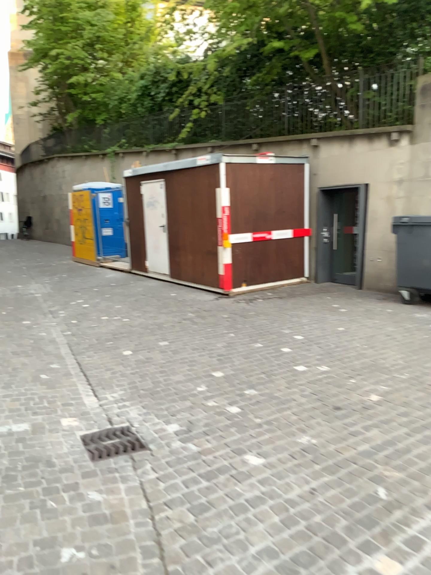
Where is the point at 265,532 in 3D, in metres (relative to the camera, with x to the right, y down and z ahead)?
(0.23, 1.18, 2.29)

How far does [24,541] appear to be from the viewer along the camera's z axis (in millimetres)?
2219

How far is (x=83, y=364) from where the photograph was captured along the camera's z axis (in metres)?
4.91

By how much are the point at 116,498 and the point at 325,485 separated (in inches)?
45.1

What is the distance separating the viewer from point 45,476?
2.80 m

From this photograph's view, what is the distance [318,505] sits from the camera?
247 centimetres

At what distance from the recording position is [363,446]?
120 inches

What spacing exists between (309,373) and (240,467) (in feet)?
5.85

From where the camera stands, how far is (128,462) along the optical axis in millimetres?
2990

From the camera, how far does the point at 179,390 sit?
420 cm

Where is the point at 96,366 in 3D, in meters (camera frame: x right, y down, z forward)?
(-1.22, 0.82, 4.86)

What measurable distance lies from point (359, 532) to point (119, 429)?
73.9 inches

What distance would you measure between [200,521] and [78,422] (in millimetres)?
1567

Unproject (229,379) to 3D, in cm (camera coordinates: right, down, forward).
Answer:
(12, 86, 440)

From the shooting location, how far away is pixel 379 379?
422 centimetres

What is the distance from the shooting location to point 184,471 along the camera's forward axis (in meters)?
2.86
